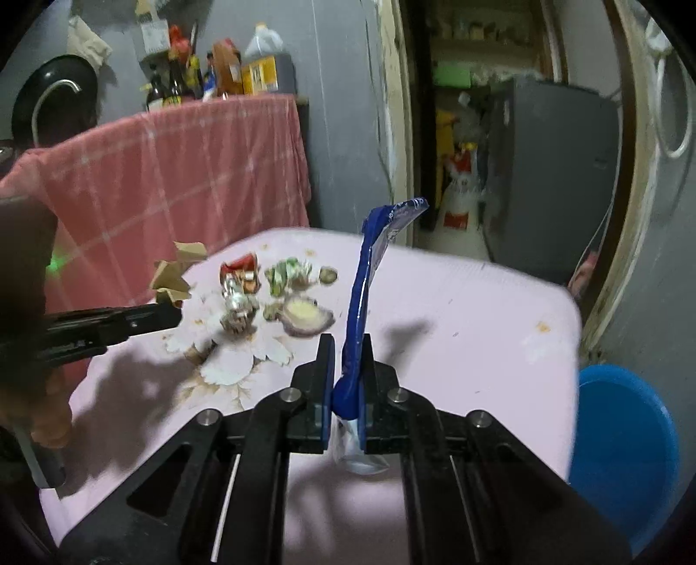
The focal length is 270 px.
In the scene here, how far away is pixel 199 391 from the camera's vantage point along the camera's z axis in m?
0.165

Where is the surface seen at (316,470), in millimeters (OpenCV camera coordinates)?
(-14, 105, 117)

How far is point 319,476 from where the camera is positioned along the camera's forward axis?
0.375ft

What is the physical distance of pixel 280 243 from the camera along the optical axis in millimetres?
354

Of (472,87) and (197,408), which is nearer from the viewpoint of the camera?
(197,408)

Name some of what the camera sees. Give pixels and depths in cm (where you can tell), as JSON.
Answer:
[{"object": "pink cloth", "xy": [174, 174], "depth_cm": 32.0}, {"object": "green crumple", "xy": [285, 272], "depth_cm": 27.0}, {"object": "blue bin", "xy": [622, 452]}, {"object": "doorway", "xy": [513, 131], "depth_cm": 68.2}, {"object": "red wrapper", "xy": [238, 264], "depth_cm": 28.5}, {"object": "silvery foil wad", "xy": [237, 304], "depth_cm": 22.7}]

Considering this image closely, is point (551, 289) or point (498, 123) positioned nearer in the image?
point (551, 289)

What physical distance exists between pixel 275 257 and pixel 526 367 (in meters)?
0.293

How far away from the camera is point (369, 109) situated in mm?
555

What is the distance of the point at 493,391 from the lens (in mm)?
142

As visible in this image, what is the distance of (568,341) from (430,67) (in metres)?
1.467

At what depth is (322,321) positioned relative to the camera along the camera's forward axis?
23.1 centimetres

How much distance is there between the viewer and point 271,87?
52.0 centimetres

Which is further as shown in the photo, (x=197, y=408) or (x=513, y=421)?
(x=197, y=408)

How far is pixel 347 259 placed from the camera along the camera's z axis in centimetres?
31.7

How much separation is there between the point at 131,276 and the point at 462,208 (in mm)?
1544

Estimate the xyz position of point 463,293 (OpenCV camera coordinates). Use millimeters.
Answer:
(113, 16, 232)

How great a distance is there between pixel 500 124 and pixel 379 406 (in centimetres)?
121.3
